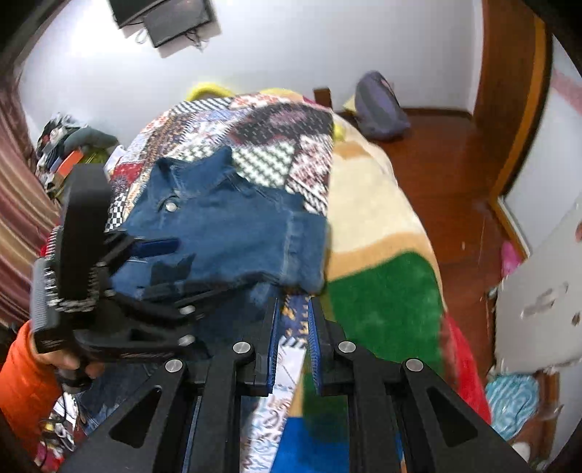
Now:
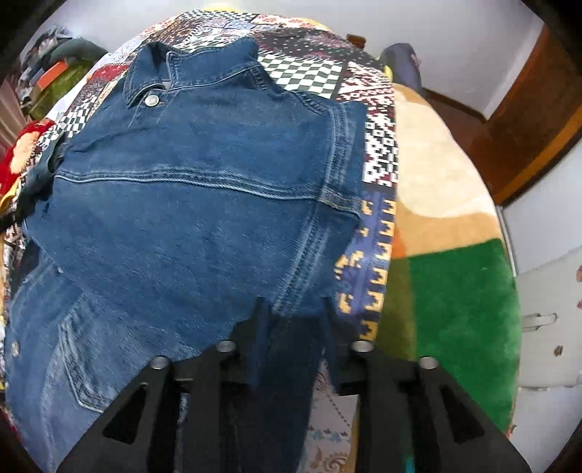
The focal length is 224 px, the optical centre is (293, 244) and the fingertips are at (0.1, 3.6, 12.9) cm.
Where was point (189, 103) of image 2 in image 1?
[195, 207]
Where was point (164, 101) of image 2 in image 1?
[180, 207]
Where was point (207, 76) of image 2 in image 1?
[202, 185]
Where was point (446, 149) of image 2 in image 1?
[371, 191]
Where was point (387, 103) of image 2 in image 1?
[324, 172]
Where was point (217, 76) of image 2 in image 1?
[208, 185]
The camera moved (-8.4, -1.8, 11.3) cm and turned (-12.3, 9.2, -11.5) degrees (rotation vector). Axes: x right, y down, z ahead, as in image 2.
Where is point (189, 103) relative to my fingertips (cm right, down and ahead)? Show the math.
Same point in image 1: (195, 207)
Lens distortion: too large to triangulate
Estimated depth ≈ 18.8 cm
Right of the camera ≈ -11.3 cm
Down from the camera ≈ -15.3 cm
From the fingertips = (right, down, depth) − fingertips = (-11.3, -15.3, 18.8) − (0.1, 3.6, 12.9) = (-11.4, -18.9, 5.9) cm
Between the fingers? no
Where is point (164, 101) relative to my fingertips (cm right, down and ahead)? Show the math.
Same point in image 1: (180, 207)
Lens distortion: too large to triangulate
Estimated depth ≈ 18.7 cm
Right of the camera ≈ -14.9 cm
Down from the camera ≈ -16.5 cm
From the fingertips = (right, down, depth) − fingertips = (-14.9, -16.5, 18.7) − (0.1, 3.6, 12.9) = (-15.0, -20.1, 5.8) cm
Between the fingers? no
